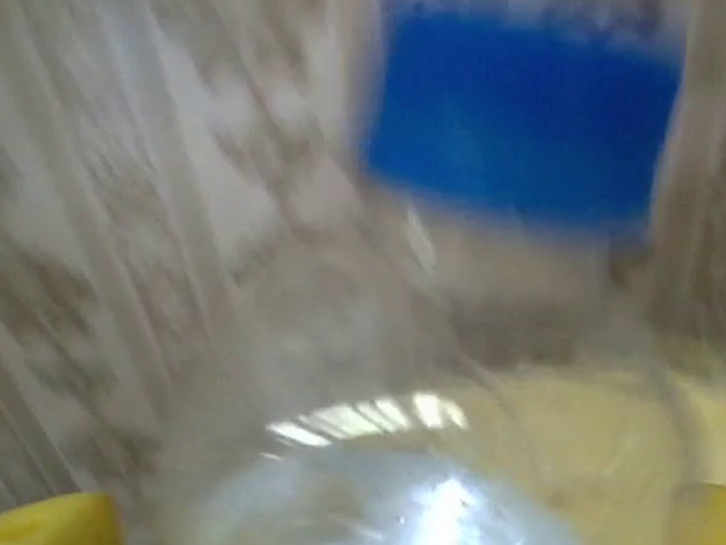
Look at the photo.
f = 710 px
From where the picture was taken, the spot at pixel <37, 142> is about 313 mm away.
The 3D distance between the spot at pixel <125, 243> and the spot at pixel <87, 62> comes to 92 mm.
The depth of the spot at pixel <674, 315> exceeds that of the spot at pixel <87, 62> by 74 mm.
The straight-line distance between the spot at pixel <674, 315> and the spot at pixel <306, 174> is 204 mm.
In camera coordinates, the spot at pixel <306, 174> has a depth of 319 mm.
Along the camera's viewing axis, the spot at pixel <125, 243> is 347 mm out.
